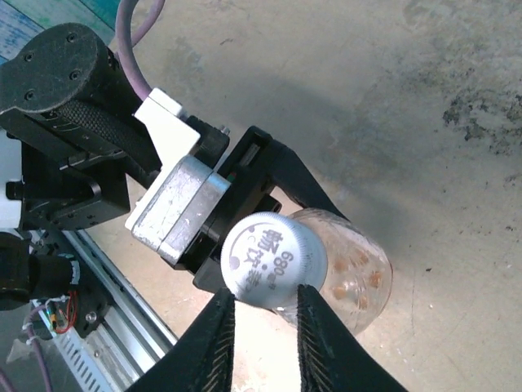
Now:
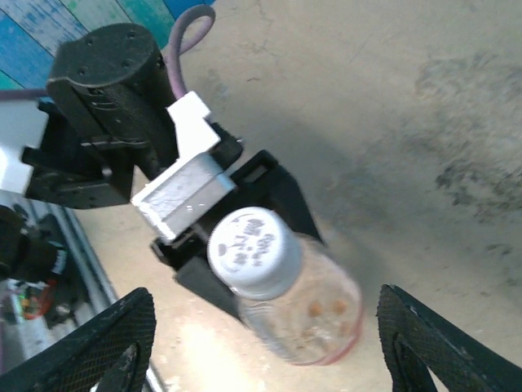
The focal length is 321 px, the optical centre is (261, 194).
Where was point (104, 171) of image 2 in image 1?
[93, 188]
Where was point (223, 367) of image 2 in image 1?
[259, 344]
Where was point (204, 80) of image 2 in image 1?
[174, 52]
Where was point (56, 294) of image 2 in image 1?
[80, 304]
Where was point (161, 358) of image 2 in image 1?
hidden
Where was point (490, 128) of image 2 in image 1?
[495, 47]
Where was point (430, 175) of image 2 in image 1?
[435, 112]
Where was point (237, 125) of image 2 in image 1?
[221, 96]
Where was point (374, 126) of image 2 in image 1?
[367, 70]
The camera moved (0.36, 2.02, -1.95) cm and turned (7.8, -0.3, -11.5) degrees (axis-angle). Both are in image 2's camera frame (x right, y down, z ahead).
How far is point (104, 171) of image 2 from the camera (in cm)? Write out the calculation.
Same point in image 1: (93, 188)
Lens distortion: small
Without the rotation = (93, 188) rotated by (-7.8, 0.3, 11.5) degrees = (95, 198)
Disparity in y = 198 - 171 = 27 px
Pixels from centre = 198 - 194 = 4 px
Depth = (focal length × move down - pixels from centre × move ahead) / disparity = (321 × 2.02 - 4 × (-1.95)) / 27 = (648.42 - (-7.8)) / 27 = 656.22 / 27 = 24.3 cm
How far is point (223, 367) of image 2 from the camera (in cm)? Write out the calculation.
Same point in image 1: (259, 344)
Lens distortion: small
Without the rotation = (259, 344) rotated by (-7.8, 0.3, 11.5) degrees = (224, 397)
Disparity in y = 397 - 367 = 30 px
Pixels from centre = 397 - 194 = 203 px
Depth = (focal length × move down - pixels from centre × move ahead) / disparity = (321 × 2.02 - 203 × (-1.95)) / 30 = (648.42 - (-395.85)) / 30 = 1044.27 / 30 = 34.8 cm
